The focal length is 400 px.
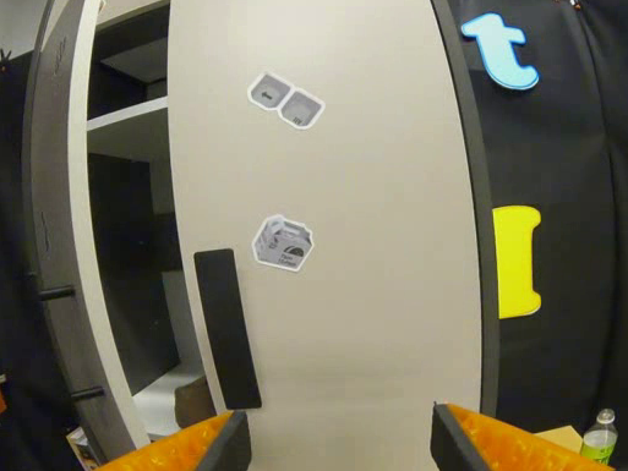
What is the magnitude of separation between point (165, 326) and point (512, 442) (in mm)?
700

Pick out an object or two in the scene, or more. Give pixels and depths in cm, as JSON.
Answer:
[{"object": "small green-capped bottle", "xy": [598, 433], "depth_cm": 46.5}]

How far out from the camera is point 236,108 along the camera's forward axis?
1.062ft

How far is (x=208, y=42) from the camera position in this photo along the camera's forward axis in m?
0.321

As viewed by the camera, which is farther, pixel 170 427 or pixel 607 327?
pixel 607 327

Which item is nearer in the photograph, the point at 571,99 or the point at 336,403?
the point at 336,403

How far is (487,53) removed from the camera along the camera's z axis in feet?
2.994

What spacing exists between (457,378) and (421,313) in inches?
3.36

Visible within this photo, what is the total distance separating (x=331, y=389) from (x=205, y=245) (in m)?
0.186

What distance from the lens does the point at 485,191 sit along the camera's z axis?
32.3 cm

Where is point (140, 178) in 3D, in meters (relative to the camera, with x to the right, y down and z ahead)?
(-0.319, -0.120, 0.665)

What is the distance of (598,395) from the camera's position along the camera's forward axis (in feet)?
3.114

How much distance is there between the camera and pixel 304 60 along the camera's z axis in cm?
32.0

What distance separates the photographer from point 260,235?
0.329 metres

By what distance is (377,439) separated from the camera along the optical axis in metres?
0.337

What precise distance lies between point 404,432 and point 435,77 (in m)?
0.385

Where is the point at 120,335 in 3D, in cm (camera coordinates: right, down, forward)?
(-30.3, 17.6, 54.3)

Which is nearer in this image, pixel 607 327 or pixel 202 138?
pixel 202 138
